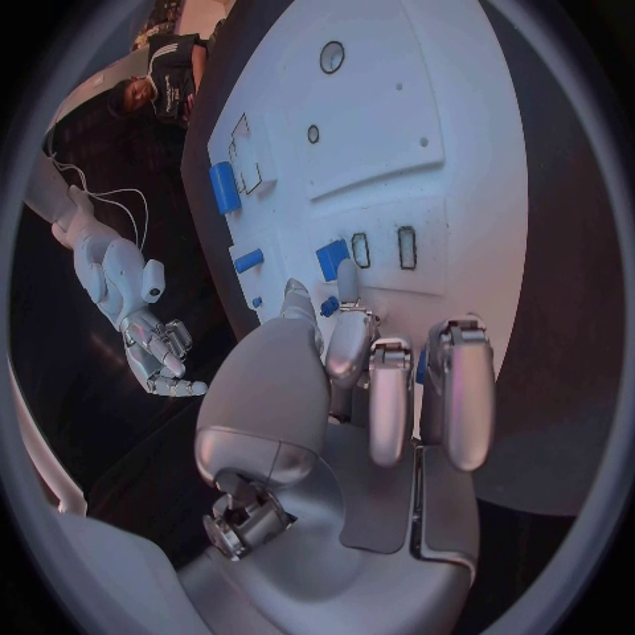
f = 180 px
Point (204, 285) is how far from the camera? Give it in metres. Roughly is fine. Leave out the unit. 0.77
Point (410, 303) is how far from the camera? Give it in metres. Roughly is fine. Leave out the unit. 0.13
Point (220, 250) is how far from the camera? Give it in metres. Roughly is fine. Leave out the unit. 0.36
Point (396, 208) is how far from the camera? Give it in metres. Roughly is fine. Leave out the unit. 0.10
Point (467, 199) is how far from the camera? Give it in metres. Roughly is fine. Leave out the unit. 0.07
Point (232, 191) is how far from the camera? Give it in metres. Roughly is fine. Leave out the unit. 0.20
